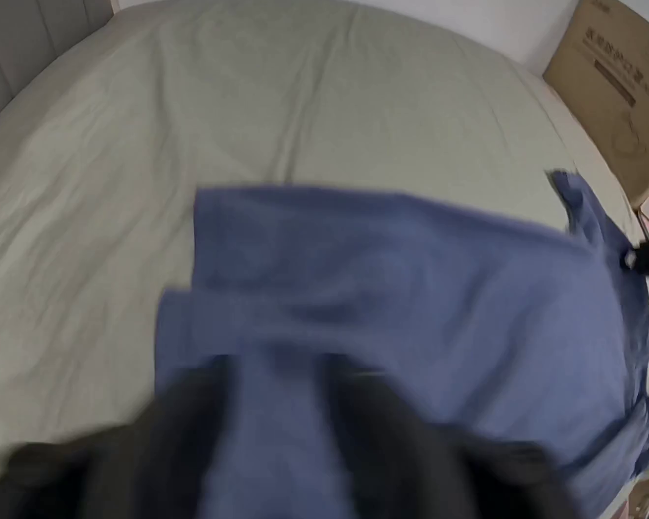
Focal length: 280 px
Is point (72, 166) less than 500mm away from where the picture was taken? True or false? True.
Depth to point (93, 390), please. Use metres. 0.121m.
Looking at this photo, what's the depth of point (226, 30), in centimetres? 35.1cm.
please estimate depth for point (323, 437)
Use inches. 5.6in.
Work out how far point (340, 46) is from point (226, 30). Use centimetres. 20.2cm.
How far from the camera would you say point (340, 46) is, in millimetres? 367mm.
